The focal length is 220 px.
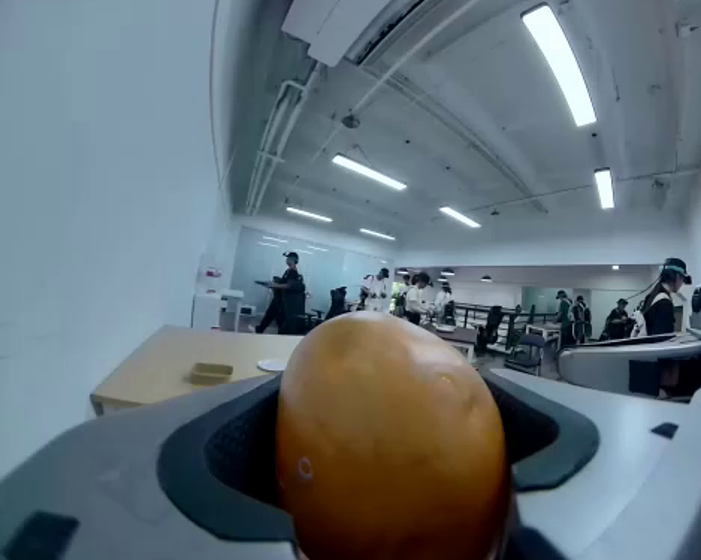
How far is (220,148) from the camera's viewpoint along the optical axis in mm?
1723

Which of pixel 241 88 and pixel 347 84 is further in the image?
pixel 347 84

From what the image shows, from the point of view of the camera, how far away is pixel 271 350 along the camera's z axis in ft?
4.199

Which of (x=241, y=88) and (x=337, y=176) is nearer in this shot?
(x=241, y=88)

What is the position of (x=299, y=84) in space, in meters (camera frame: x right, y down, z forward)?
(-0.453, -1.530, 1.428)

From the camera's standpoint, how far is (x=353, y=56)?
1216 millimetres

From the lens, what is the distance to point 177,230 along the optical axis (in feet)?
4.054

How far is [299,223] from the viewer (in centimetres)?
536.4

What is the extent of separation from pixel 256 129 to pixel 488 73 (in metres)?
3.036

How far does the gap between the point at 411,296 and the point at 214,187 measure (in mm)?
2650

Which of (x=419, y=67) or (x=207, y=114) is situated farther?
(x=419, y=67)

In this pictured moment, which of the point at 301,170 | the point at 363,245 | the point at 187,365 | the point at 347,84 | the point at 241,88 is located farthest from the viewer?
the point at 363,245

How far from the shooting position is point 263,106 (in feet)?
7.784

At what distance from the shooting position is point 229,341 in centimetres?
127.4

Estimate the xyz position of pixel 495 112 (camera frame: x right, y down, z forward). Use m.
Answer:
(1.583, -1.896, 1.829)

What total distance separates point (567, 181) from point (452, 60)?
9.330ft

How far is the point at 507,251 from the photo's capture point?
13.829 ft

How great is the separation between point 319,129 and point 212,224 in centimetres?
207.6

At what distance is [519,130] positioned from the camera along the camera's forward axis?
1.946m

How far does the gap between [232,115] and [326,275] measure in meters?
4.194

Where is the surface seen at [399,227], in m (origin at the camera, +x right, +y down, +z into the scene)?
(1.356, -1.459, 6.048)

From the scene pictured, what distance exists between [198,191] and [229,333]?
1.059m

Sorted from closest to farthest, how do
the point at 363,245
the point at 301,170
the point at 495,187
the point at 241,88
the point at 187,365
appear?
the point at 187,365 < the point at 241,88 < the point at 495,187 < the point at 301,170 < the point at 363,245
